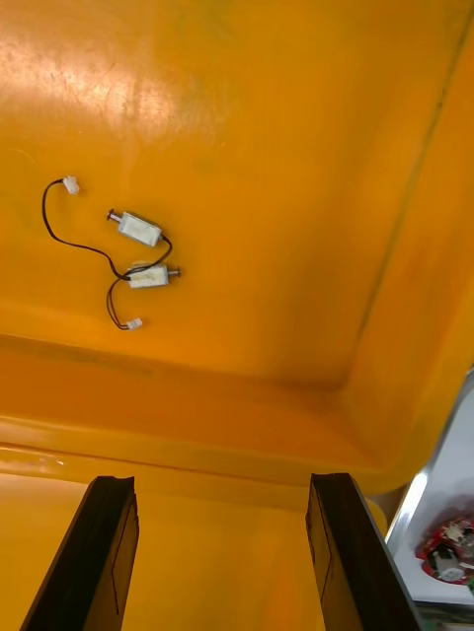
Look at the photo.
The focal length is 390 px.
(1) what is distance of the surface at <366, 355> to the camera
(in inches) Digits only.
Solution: 9.0
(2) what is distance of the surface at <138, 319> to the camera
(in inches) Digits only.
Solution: 8.9
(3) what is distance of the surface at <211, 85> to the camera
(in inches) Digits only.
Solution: 7.5
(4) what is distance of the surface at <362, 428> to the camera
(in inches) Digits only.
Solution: 8.4
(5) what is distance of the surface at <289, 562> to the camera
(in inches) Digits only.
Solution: 10.7
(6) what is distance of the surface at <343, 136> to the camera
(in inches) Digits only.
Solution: 7.9
